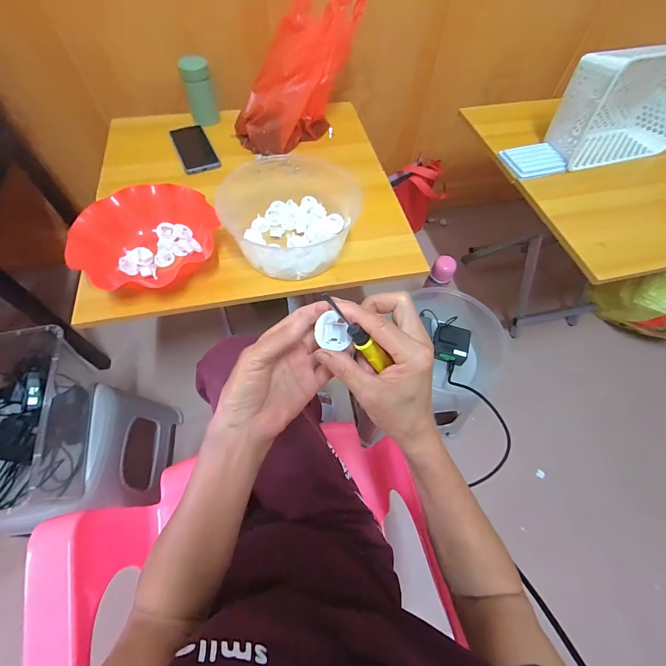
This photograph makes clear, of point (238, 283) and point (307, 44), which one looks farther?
point (307, 44)

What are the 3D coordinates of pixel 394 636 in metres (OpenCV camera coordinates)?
(0.048, 0.238, 0.259)

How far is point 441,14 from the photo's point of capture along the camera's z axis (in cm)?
82.8

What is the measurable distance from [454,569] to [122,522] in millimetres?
430

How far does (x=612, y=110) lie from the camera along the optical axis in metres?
0.800

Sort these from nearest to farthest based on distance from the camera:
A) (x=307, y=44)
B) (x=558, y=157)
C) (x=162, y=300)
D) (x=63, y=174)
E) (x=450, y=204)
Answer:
(x=162, y=300)
(x=307, y=44)
(x=558, y=157)
(x=63, y=174)
(x=450, y=204)

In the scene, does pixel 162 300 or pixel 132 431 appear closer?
pixel 162 300

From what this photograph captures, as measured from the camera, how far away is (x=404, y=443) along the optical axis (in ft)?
0.875

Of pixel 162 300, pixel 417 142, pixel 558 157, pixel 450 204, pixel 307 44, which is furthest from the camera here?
pixel 450 204

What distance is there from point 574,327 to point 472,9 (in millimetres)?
952

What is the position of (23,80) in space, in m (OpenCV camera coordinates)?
(-0.693, -0.567, 0.741)

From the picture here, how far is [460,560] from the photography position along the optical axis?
0.303 m

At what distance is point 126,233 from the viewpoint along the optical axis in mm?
575

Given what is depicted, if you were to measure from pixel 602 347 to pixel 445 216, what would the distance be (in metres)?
0.735

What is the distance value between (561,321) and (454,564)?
1081 mm

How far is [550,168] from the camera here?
733 millimetres

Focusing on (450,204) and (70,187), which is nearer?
(70,187)

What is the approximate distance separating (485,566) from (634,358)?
42.98 inches

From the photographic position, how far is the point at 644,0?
0.894m

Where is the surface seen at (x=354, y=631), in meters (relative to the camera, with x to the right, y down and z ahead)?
(0.017, 0.239, 0.264)

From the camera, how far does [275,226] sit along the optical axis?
2.053 ft

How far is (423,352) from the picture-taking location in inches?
9.54

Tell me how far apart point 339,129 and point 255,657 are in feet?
3.053
